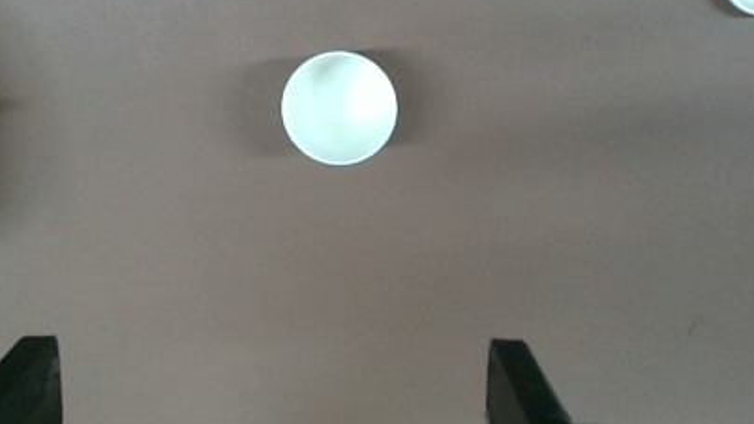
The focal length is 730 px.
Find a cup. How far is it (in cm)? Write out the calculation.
Position in the image: (340, 100)
Edge pixels: (282, 107), (396, 107)
Apparent size = 396 - 282 = 114 px
Real size: about 7.8 cm
Distance = focal length * real size / apparent size = 730 * 7.8 / 114 = 49.9 cm
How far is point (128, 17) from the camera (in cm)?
56.5
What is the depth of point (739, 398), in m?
0.607
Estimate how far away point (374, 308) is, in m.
0.602
